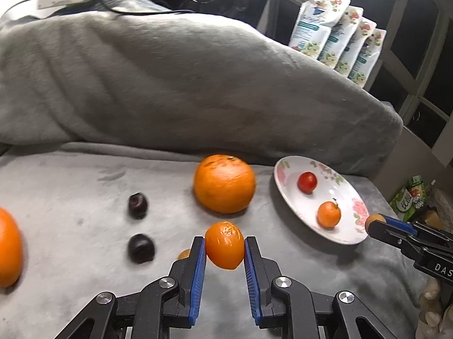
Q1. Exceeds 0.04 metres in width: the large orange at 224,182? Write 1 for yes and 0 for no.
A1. 1

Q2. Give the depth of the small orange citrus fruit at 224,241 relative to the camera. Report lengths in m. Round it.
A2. I'd estimate 0.11 metres.

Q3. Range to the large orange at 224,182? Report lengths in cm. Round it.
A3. It's about 22 centimetres away.

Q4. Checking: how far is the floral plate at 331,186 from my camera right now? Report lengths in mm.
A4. Approximately 338 millimetres.

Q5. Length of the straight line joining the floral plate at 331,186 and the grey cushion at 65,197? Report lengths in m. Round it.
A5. Roughly 0.40 metres in a straight line.

